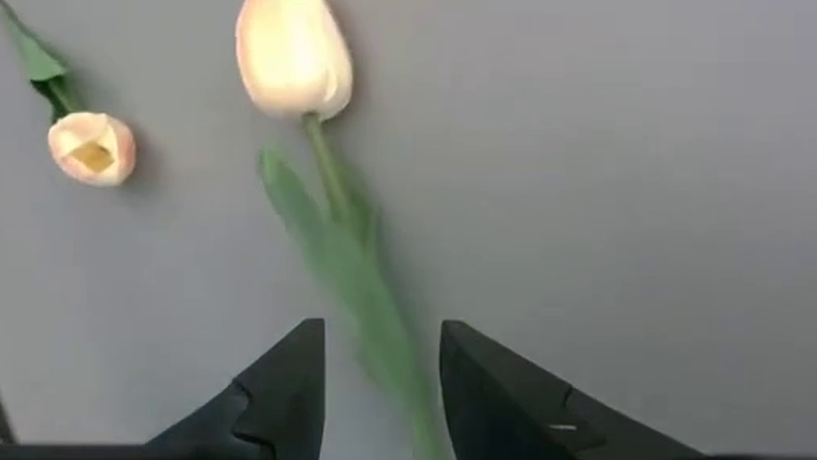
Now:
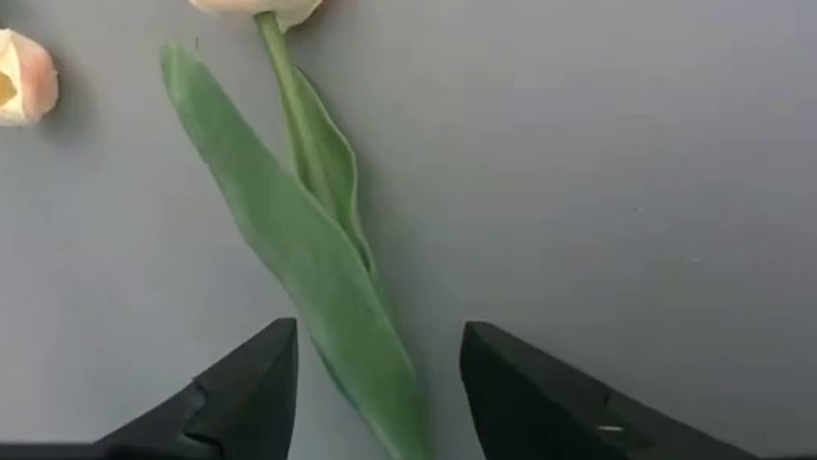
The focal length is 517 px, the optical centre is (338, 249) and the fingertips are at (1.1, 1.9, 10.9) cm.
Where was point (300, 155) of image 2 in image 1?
[333, 207]
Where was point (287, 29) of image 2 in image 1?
[323, 121]
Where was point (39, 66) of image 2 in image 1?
[128, 141]
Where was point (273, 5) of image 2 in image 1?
[315, 108]
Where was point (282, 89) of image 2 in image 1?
[321, 166]
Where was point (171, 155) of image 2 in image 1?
[231, 206]
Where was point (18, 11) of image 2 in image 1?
[101, 96]
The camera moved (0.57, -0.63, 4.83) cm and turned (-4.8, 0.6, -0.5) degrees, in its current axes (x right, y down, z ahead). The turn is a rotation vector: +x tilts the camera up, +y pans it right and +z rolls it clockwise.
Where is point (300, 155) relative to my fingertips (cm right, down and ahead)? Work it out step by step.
Match in image 1: (333, 207)
Lens distortion: small
Corrected for the turn = (333, 207) rotated by (4.8, -0.6, 0.5) degrees = (328, 163)
Disparity in x = 328 - 300 = 28 px
Pixels from centre = 328 - 338 = -10 px
Depth = (focal length * move right - pixels from centre * move ahead) / disparity = (517 * 0.57 - (-10) * 4.83) / 28 = (294.69 - (-48.3)) / 28 = 342.99 / 28 = 12.2 cm
Right of the camera = (x - centre x) * depth / focal length = (300 - 338) * 12.2 / 517 = -0.9 cm
Down from the camera = (y - centre y) * depth / focal length = (155 - 249) * 12.2 / 517 = -2.2 cm
Offset = (right, down, depth) - fingertips = (-0.9, -2.2, 12.2) - (1.1, 1.9, 10.9) = (-2.0, -4.1, 1.3) cm
Between the fingers? no
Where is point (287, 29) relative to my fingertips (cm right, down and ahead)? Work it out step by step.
Match in image 1: (323, 121)
Lens distortion: small
Corrected for the turn = (323, 121) rotated by (4.8, -0.6, 0.5) degrees = (318, 74)
Disparity in y = 74 - 29 = 45 px
Pixels from centre = 74 - 249 = -175 px
Depth = (focal length * move down - pixels from centre * move ahead) / disparity = (517 * (-0.63) - (-175) * 4.83) / 45 = (-325.71 - (-845.25)) / 45 = 519.54 / 45 = 11.5 cm
Right of the camera = (x - centre x) * depth / focal length = (287 - 338) * 11.5 / 517 = -1.1 cm
Down from the camera = (y - centre y) * depth / focal length = (29 - 249) * 11.5 / 517 = -4.9 cm
Offset = (right, down, depth) - fingertips = (-1.1, -4.9, 11.5) - (1.1, 1.9, 10.9) = (-2.2, -6.8, 0.6) cm
Between the fingers? no
